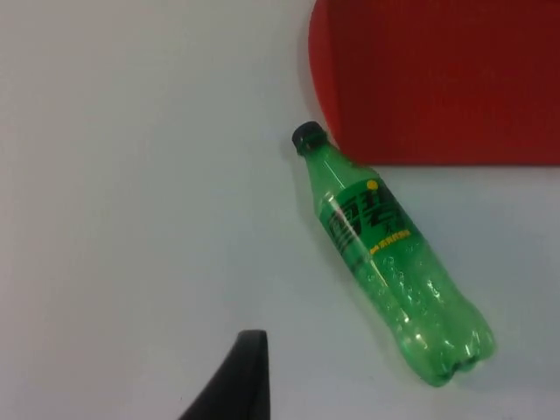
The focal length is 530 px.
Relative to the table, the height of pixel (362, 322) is 0.000 m.
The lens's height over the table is 0.406 m.
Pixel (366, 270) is 0.044 m above the table.
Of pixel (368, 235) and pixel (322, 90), pixel (322, 90) is lower.
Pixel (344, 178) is 0.052 m above the table.
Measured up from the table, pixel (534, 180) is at 0.000 m.
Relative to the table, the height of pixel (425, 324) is 0.043 m.
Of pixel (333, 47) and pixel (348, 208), pixel (348, 208) is higher.
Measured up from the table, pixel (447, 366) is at 0.041 m.
